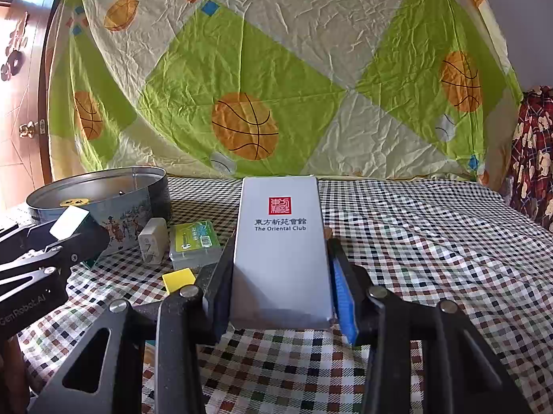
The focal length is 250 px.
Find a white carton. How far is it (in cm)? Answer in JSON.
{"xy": [282, 289], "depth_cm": 8.9}
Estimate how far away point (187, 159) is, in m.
0.600
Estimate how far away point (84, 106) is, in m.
0.546
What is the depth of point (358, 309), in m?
0.069
